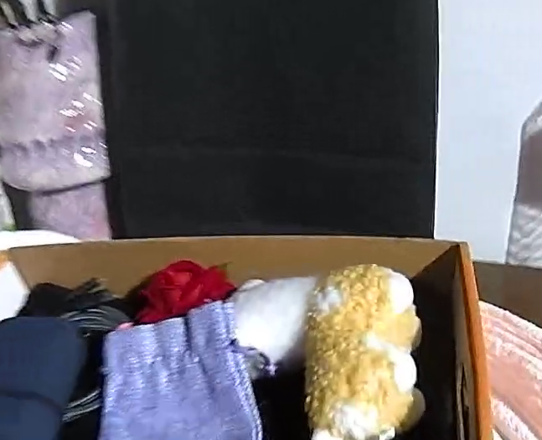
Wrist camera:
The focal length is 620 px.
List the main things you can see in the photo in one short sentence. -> There is an open box holding a purple fabric item, a red flower-like item, a fuzzy yellow and white item and dark items, with a large black panel behind it and pink fabric to the right.
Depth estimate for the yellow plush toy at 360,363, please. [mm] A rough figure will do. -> About 285 mm from the camera.
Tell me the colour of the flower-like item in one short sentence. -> The flower-like item is red.
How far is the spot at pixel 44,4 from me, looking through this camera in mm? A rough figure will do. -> Roughly 470 mm.
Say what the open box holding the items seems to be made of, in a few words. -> Brown cardboard
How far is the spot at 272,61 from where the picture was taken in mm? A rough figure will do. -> Looks like 442 mm.
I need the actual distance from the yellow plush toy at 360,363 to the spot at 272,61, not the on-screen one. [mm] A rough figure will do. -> Just about 244 mm.
